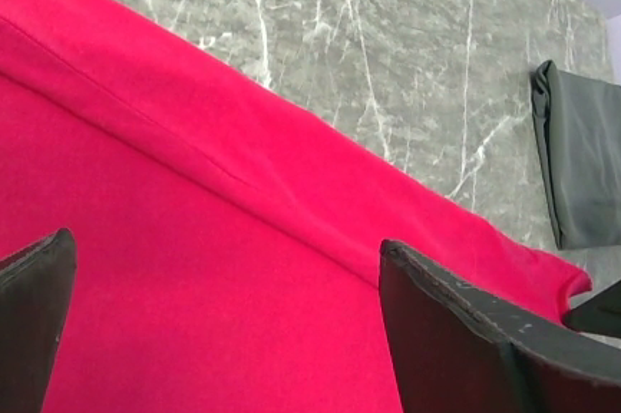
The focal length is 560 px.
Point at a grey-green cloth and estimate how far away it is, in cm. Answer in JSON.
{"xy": [582, 115], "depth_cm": 65.2}
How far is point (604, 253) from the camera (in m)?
0.667
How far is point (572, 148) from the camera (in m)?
0.625
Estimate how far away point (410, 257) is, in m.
0.126
